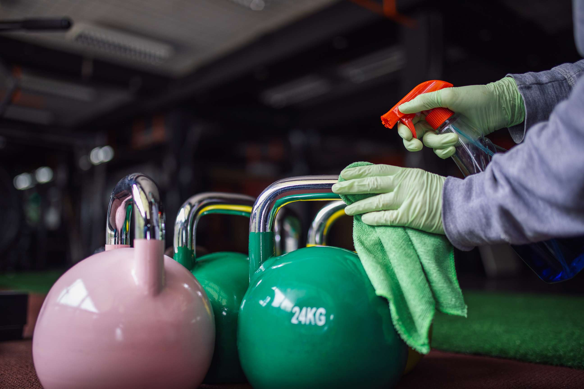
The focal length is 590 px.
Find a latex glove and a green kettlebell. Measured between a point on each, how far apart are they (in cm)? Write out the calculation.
Latex glove: pixel (468, 104), depth ≈ 78.9 cm
Green kettlebell: pixel (216, 276), depth ≈ 77.9 cm
Gap in the image plane ≈ 40.2 cm
Depth gap = 78.9 - 77.9 = 1.0 cm
Distance = √(gap in the image plane² + depth gap²) = √(40.2² + 1.0²) = 40.2 cm
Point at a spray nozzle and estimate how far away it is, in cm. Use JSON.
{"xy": [409, 96], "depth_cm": 78.4}
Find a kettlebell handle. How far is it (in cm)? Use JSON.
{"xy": [145, 228], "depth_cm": 64.1}
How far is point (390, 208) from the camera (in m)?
0.696
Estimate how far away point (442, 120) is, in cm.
79.1
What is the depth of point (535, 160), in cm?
60.6
